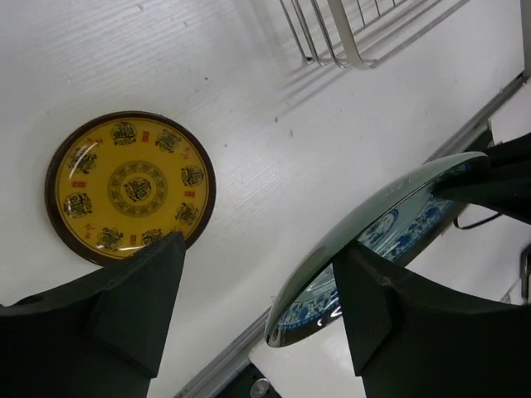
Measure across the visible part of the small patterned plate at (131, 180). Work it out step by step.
Physical size: about 14.8 cm
Opposite edges: (46, 203), (212, 166)
Size in pixels = sqrt((212 - 46)^2 + (203 - 166)^2) = 170 px
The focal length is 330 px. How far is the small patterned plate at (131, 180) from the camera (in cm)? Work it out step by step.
Distance = focal length * physical size / size in pixels = 330 * 14.8 / 170 = 28.7 cm
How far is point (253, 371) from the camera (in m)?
0.44
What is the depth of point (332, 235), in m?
0.12
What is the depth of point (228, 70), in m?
0.34
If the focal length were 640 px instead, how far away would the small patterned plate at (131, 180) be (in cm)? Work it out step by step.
Distance = focal length * physical size / size in pixels = 640 * 14.8 / 170 = 55.7 cm
